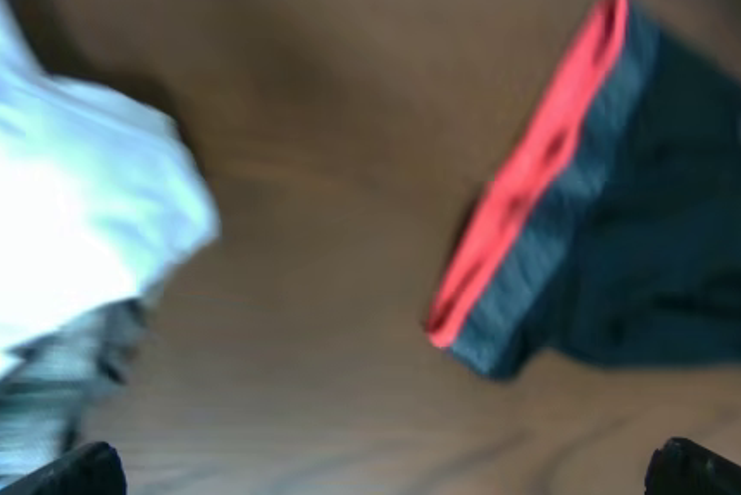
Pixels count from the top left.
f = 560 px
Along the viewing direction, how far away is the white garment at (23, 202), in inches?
9.8
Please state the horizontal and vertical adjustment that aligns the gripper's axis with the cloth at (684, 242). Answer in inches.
right by 9.8, down by 4.4
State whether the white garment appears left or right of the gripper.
left
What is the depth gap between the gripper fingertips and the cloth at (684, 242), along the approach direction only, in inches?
14.1
